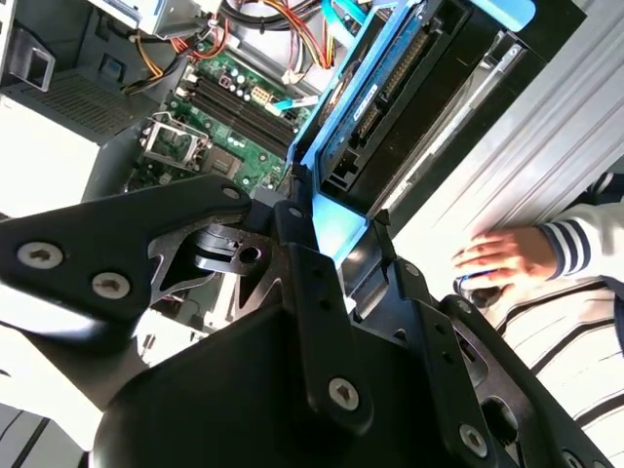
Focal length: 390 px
(1) quick q: the surface at 291,275 farther from cam than the surface at 410,211?
Solution: no
(2) Compute the norm of the vector from the surface at 330,408 to the surface at 390,342. In centimetres, please.
Solution: 3.4
(3) How far back from the lens is the surface at 390,342? In centimetres, please.
Solution: 9.1
